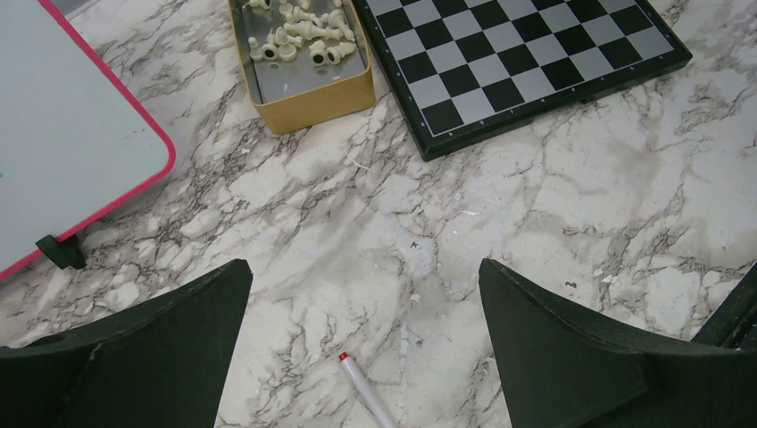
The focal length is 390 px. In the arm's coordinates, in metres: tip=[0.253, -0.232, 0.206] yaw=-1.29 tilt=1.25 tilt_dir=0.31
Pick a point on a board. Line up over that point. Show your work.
Board: at (490, 61)
Where the gripper would land: (388, 324)
Offset right in the picture ≈ 0.105 m
Offset up in the picture ≈ 0.250 m
Picture right, in the arm's axes = (cos(yaw), sin(yaw)) = (cos(-1.29), sin(-1.29)) = (0.277, -0.961)
Picture up, in the arm's axes = (-sin(yaw), cos(yaw)) = (0.961, 0.277)
Move = offset right × picture right + offset up × picture up = 0.105 × (0.277, -0.961) + 0.250 × (0.961, 0.277) = (0.269, -0.032) m
Goal = tip + move = (0.253, -0.232) + (0.269, -0.032) = (0.522, -0.264) m
Length of the move = √(0.269² + (-0.032)²) = 0.271 m
Lined up before the move (within 0.02 m)? 0.271 ≥ 0.02, so no
